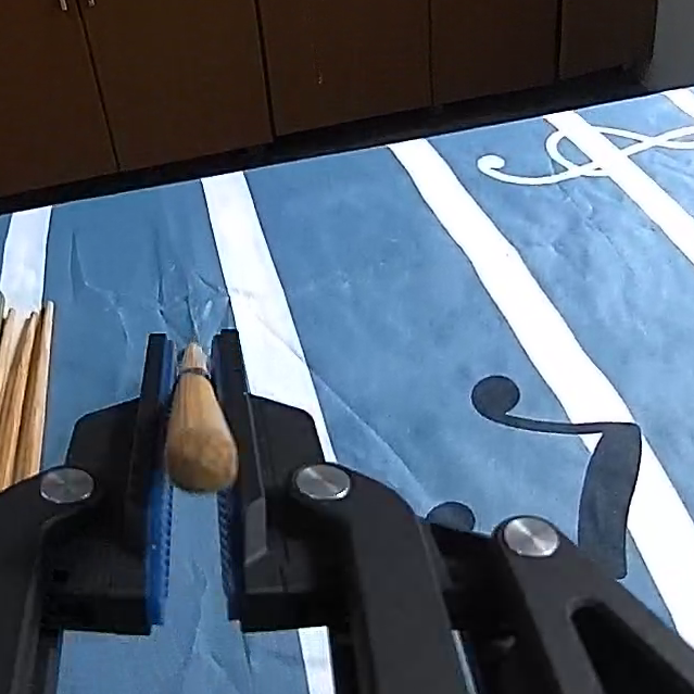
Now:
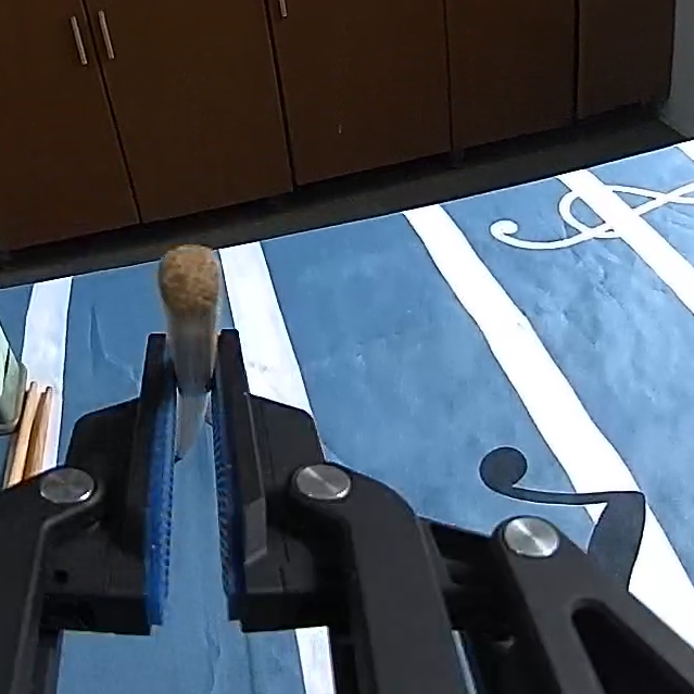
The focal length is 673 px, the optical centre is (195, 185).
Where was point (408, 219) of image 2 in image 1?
[394, 152]
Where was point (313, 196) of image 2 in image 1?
[292, 147]
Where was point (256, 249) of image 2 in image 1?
[240, 178]
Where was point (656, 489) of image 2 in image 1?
[652, 421]
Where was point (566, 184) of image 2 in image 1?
[552, 123]
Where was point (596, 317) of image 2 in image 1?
[586, 251]
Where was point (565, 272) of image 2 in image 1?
[553, 206]
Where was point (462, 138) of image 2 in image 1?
[442, 93]
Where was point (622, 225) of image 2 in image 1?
[610, 164]
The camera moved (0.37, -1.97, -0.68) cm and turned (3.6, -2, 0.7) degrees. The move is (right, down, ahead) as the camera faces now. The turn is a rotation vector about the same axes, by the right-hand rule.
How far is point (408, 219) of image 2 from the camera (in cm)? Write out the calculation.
In image 1: (394, 152)
Lens distortion: too large to triangulate
Estimated depth ≈ 44.7 cm
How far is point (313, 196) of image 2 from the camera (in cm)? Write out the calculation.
In image 1: (292, 147)
Lens distortion: small
With the camera's turn undone = (292, 147) rotated by (-3.6, 2, -0.7) degrees = (316, 188)
Shift in y = 188 − 196 = -8 px, too small to triangulate
Estimated depth ≈ 169.3 cm
